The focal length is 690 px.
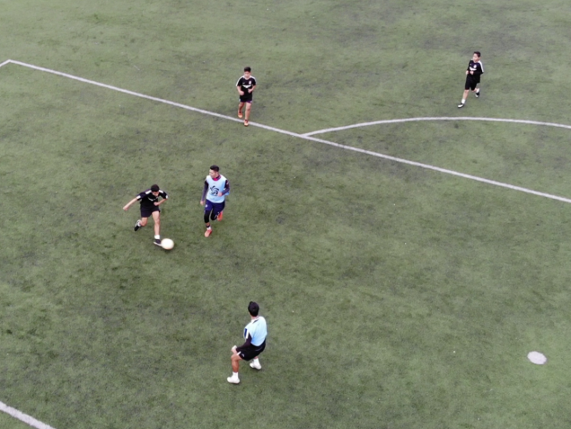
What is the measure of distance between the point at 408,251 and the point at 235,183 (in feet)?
15.3

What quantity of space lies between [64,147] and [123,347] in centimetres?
758

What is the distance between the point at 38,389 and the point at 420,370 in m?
6.95

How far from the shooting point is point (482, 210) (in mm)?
16784

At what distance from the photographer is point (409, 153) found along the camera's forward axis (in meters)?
18.7

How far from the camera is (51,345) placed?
42.2 feet

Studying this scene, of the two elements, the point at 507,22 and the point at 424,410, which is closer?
the point at 424,410

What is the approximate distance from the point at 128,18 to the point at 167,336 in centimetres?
1582

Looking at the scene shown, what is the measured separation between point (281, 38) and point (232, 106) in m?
5.19

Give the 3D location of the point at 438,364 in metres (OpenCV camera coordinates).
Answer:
(2.83, 2.79, 12.94)

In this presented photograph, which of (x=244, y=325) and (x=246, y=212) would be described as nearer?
(x=244, y=325)

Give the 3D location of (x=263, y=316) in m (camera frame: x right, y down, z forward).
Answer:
(-0.45, 2.03, 13.71)

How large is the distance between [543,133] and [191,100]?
10.2 metres

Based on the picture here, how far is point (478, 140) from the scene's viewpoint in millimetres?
19322

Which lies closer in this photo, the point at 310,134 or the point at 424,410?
the point at 424,410

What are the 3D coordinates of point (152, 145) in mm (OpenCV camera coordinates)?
(-3648, -1891, 18559)

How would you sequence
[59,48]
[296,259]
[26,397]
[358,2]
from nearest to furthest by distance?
[26,397]
[296,259]
[59,48]
[358,2]

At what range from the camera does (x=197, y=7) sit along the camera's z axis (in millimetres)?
26278

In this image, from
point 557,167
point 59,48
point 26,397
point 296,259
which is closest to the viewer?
point 26,397

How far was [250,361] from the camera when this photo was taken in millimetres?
12442

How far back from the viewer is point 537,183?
700 inches

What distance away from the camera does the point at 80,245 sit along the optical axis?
15.2 metres

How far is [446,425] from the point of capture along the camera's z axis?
1185 cm
